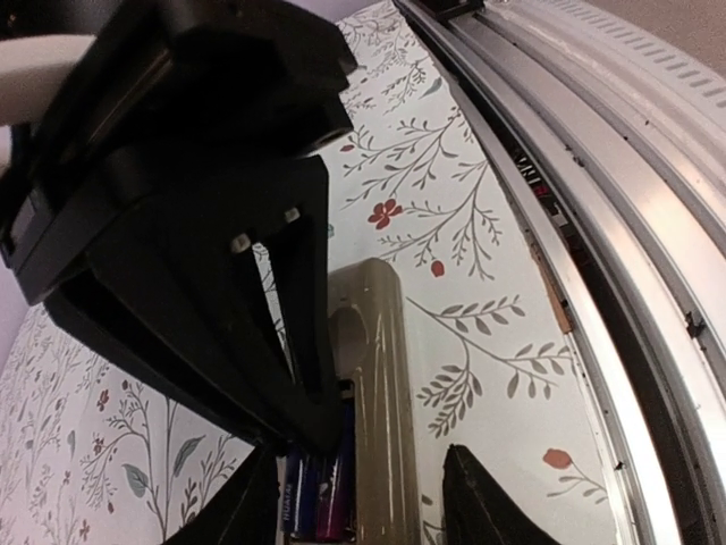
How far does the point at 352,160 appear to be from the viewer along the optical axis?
0.776ft

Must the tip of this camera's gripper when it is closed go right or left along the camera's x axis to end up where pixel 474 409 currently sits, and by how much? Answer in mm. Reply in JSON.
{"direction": "right", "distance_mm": 37}

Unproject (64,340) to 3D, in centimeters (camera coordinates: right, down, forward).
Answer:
(-30.8, 7.6, 31.8)

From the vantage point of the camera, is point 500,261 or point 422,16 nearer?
point 500,261

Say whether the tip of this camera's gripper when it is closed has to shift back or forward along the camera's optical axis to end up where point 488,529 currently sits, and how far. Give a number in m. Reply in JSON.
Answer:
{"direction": "back", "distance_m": 0.036}

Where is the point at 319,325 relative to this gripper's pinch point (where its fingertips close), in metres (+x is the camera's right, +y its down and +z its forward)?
(-0.011, -0.036, 0.008)

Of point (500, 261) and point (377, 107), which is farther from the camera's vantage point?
point (377, 107)

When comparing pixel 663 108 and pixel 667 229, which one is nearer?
pixel 667 229

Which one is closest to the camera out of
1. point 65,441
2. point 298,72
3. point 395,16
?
point 298,72

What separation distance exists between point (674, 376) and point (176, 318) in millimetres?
135

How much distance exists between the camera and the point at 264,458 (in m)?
0.084

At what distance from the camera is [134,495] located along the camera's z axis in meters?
0.156

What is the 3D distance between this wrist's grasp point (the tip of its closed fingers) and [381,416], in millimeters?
15

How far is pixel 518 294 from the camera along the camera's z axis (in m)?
0.131

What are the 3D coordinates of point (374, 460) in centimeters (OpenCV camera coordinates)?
(0.4, 5.1, 9.4)

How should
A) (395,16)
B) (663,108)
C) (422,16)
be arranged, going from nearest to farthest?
1. (663,108)
2. (422,16)
3. (395,16)

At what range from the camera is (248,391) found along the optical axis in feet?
0.247

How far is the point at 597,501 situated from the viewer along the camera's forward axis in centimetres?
8.0

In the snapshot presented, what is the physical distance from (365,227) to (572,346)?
0.113m

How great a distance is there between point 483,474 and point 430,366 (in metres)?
0.058

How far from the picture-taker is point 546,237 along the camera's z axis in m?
0.148

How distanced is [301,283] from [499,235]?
0.089 m

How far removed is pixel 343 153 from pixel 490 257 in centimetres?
13.7

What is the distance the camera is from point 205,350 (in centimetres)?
6.8

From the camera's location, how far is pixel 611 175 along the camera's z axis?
138 mm

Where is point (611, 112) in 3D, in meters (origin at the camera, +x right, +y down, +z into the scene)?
(0.128, -0.078, 0.157)

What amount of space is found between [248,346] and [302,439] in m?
0.032
